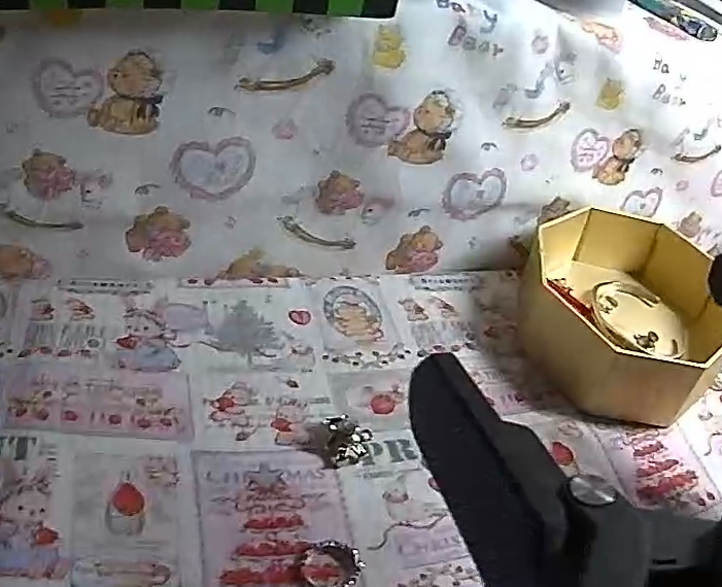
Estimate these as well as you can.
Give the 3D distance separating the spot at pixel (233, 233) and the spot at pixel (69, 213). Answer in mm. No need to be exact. 76 millimeters
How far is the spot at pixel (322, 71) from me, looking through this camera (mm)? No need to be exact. 244 millimeters
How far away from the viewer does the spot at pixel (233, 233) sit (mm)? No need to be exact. 287 millimeters
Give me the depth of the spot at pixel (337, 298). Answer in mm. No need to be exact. 306 millimeters
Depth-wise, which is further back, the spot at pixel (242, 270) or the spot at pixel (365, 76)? The spot at pixel (242, 270)
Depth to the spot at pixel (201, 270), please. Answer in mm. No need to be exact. 295 millimeters
